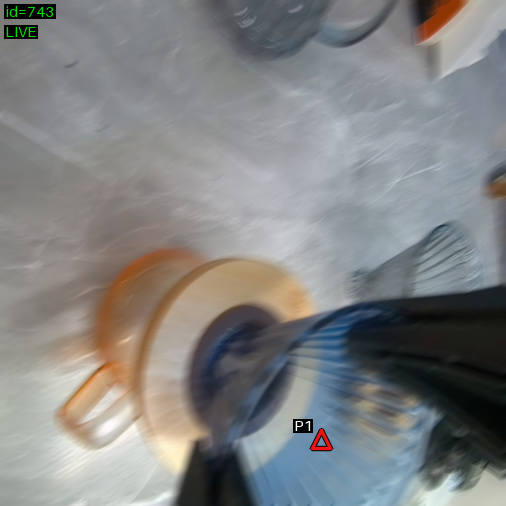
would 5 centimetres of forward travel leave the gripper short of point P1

Nope.

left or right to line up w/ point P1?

Right.

